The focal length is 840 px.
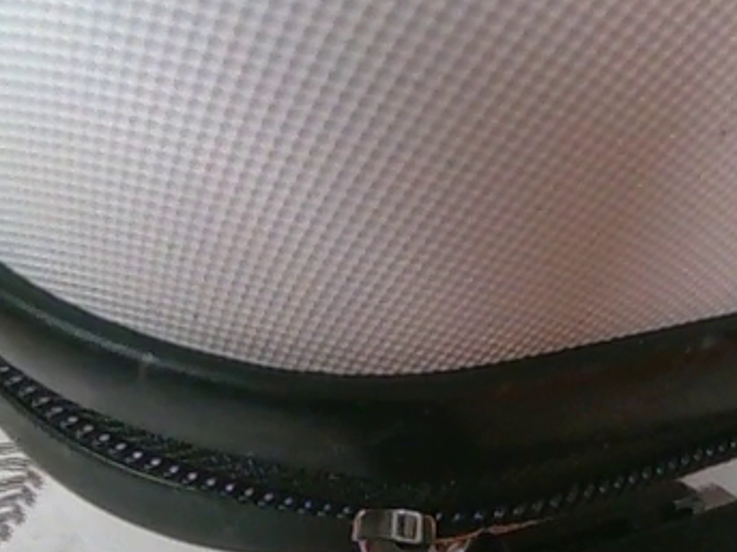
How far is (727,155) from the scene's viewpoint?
7.0 centimetres

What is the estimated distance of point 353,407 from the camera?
3.11 inches

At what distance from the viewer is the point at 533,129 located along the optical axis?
0.065 meters

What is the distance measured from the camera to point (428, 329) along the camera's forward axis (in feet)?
0.253

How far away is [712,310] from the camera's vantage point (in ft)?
0.267

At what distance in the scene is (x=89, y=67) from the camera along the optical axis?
0.213 ft

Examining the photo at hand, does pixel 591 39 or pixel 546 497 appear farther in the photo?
pixel 546 497

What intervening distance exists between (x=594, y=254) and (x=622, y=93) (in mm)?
16

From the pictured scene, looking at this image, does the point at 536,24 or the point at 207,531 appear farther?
the point at 207,531

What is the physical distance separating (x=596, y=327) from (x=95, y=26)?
0.166 feet

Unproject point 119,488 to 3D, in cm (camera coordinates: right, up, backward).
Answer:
(-2.7, -2.4, -9.4)

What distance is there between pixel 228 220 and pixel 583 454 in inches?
1.76

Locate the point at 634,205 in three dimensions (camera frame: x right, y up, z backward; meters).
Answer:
(0.023, 0.006, -0.071)

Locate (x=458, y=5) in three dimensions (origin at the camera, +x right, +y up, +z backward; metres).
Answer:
(0.006, 0.019, -0.059)

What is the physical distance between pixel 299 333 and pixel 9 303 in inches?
1.09

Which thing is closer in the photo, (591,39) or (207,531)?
(591,39)

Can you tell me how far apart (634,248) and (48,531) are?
0.153 meters

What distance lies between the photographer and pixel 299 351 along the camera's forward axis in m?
0.079

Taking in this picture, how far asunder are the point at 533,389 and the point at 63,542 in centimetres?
13.8

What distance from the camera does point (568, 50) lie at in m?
0.062

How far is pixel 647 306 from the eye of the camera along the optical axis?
0.260 feet
